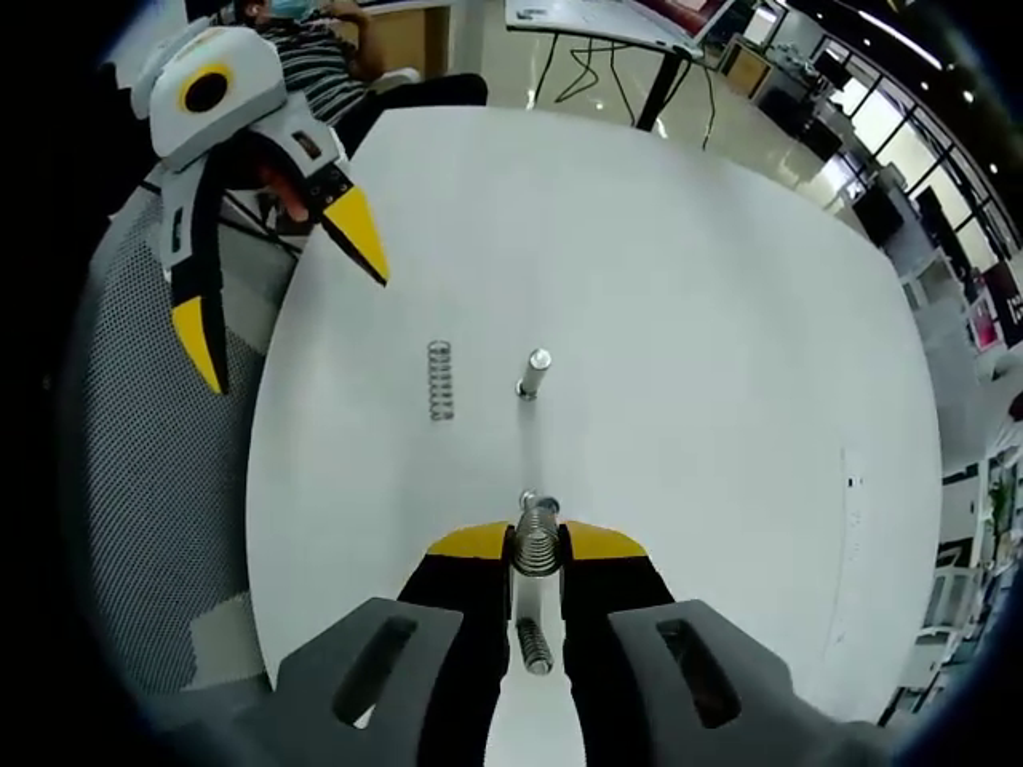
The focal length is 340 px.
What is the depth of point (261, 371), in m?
0.225
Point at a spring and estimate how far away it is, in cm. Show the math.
Pixel: (438, 350)
Endpoints: (437, 340), (442, 419)
Apparent span = √((442 - 437)² + (419 - 340)²) = 79 px
True span ≈ 5.6 cm
Distance = focal length × true span / apparent span = 340 × 5.6 / 79 = 24.1 cm
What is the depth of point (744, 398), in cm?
25.0
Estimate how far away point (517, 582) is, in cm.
18.8
